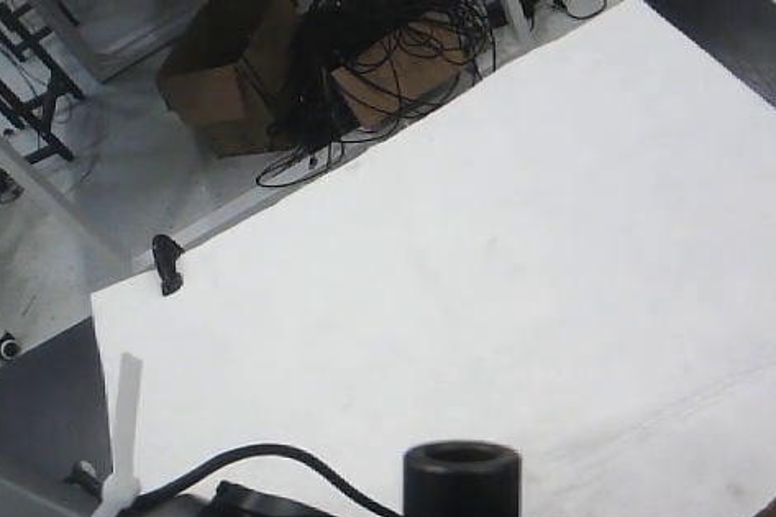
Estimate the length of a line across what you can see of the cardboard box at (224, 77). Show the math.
Real size ≈ 31.4 cm
Endpoints: (156, 77), (287, 77)
Size in the image = 287 - 156 = 131 px
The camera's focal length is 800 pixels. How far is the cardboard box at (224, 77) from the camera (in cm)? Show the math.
Distance = focal length · real size / size in the image = 800 · 31.4 / 131 = 191.8 cm
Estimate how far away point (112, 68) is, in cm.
273.8
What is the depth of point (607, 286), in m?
0.582
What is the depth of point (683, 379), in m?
0.518
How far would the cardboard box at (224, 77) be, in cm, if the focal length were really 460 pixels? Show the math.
Distance = focal length · real size / size in the image = 460 · 31.4 / 131 = 110.3 cm
